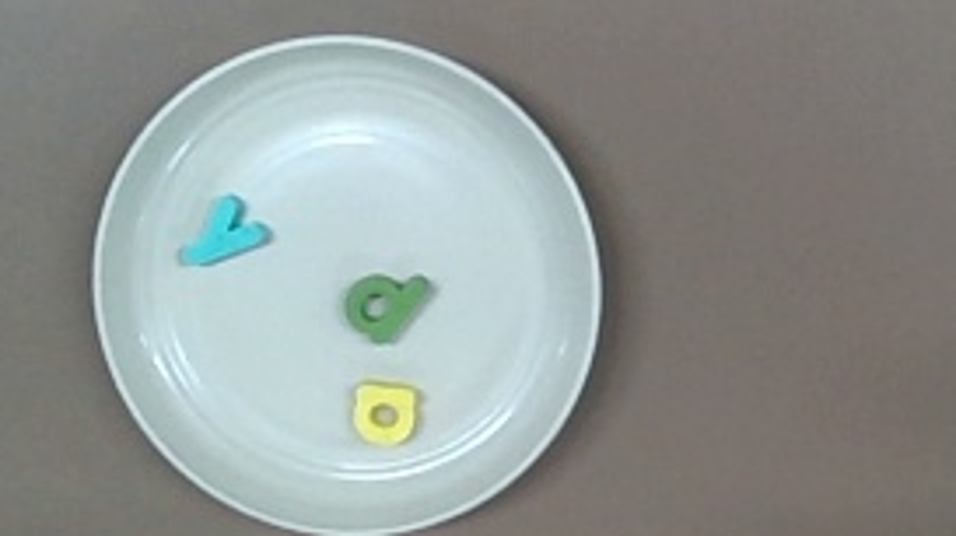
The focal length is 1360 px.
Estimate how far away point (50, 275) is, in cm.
55.3
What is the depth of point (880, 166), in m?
0.542
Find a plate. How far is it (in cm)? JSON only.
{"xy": [348, 250], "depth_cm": 54.5}
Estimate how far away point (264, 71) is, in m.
0.524
